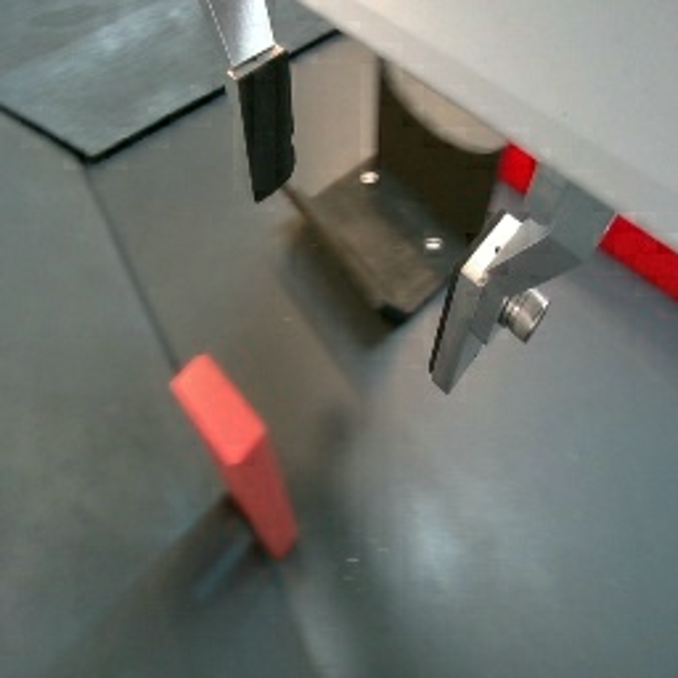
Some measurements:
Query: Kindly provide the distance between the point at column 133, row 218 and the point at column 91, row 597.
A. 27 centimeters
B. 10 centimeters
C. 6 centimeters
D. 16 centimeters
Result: A.
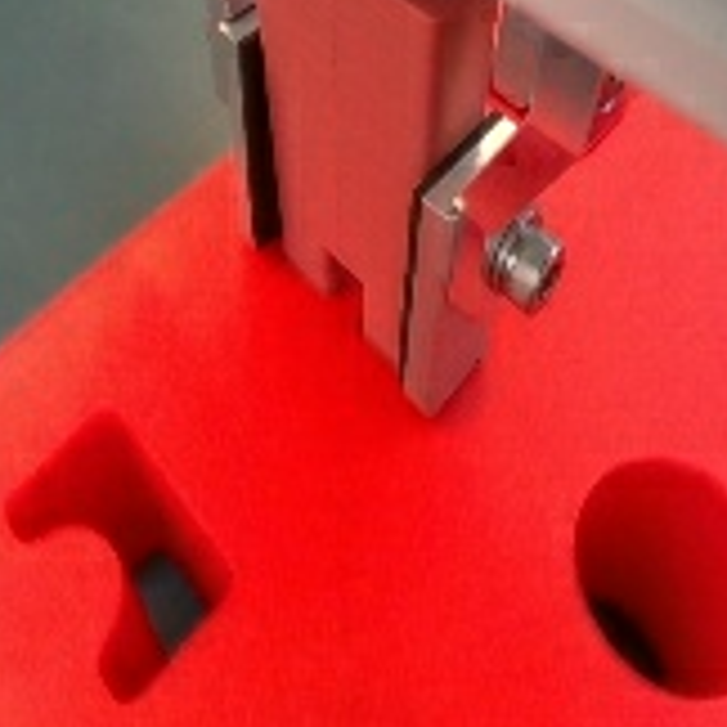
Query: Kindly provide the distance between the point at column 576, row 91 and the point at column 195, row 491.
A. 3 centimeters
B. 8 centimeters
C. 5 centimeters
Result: B.
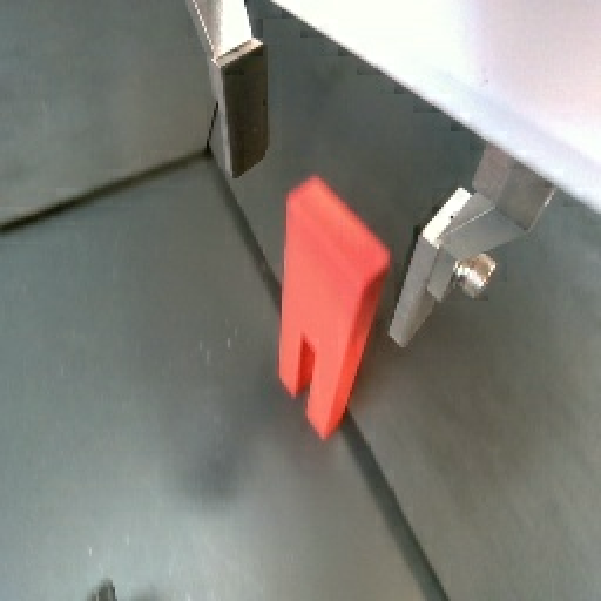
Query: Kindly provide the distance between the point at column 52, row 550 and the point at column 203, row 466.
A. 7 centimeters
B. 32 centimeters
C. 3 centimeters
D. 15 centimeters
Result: A.
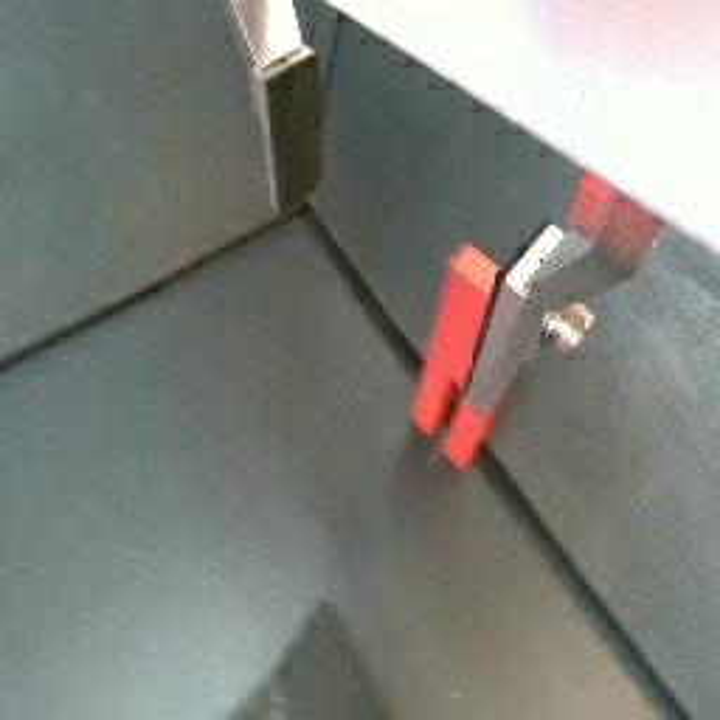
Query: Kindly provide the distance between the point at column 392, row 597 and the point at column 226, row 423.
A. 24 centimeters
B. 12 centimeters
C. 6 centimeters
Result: B.
